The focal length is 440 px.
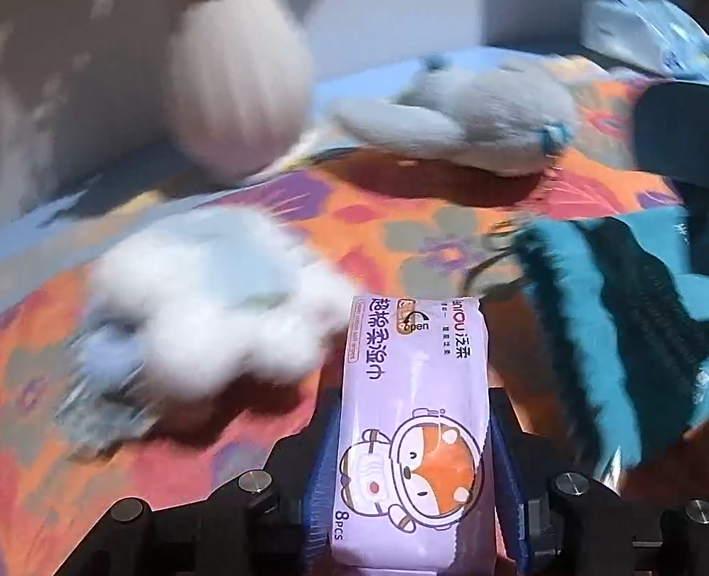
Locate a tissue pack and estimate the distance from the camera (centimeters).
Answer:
(651, 26), 26.2 centimeters

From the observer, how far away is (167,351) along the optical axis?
0.109 m

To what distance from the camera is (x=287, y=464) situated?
3.44 inches

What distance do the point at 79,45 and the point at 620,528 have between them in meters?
0.418

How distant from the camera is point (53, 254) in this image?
255 millimetres

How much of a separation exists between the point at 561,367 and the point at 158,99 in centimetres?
36.3

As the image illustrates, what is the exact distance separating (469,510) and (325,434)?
3.9 cm

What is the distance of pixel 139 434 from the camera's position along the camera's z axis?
0.457 ft

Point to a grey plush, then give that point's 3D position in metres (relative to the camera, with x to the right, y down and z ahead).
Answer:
(473, 112), at (0.052, -0.080, 0.182)

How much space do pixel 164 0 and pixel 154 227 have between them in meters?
0.154

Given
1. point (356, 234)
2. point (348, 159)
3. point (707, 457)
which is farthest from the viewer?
point (348, 159)

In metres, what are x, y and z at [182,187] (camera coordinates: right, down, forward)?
(-0.118, -0.067, 0.276)

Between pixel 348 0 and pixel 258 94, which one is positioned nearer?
pixel 258 94

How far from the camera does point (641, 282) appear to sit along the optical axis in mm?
147

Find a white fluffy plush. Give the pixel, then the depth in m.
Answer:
(210, 304), 0.117 m

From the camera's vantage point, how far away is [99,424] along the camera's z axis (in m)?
0.139

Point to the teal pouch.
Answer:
[630, 325]

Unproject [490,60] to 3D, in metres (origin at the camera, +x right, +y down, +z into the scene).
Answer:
(0.121, -0.213, 0.354)

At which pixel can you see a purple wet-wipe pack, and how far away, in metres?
(416, 432), 0.101 metres

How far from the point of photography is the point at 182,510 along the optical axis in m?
0.076

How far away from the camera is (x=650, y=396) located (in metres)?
0.122

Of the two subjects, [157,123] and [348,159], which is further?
[157,123]
